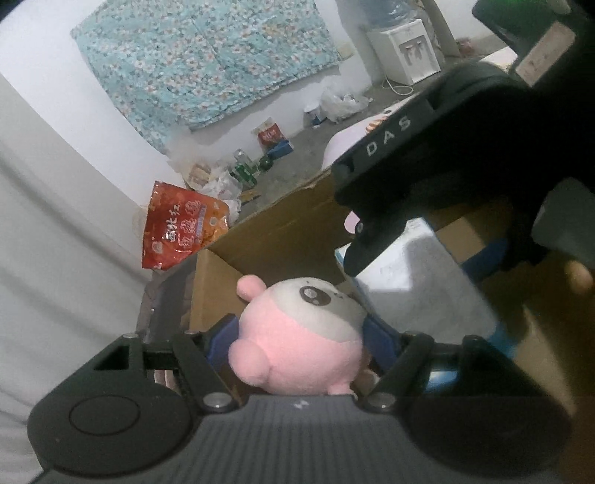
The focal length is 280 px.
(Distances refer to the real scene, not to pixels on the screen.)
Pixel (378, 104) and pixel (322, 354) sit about 153.3 centimetres from each other.
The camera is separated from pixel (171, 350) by 8.8 centimetres.
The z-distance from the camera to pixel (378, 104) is 132.1 centimetres.
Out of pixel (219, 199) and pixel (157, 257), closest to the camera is pixel (157, 257).
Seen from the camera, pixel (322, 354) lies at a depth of 12.0 centimetres.
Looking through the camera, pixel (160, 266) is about 112.1 centimetres away.
